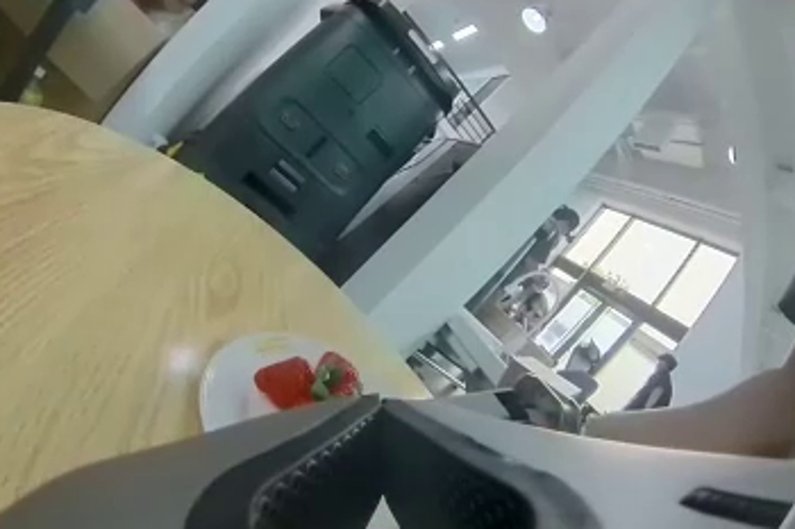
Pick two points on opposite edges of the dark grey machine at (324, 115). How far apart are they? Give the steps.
Real span ≈ 52.1 cm
Edge pixels: (268, 68), (393, 174)
Span in the image = √((393 − 268)² + (174 − 68)²) = 164 px
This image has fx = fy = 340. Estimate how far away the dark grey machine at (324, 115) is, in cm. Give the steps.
Distance = focal length × real span / span in the image = 340 × 52.1 / 164 = 108.0 cm
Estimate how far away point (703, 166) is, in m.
4.401
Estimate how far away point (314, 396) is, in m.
0.182
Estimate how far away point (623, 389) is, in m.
4.388
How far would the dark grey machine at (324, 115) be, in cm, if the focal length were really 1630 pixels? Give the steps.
Distance = focal length × real span / span in the image = 1630 × 52.1 / 164 = 517.8 cm
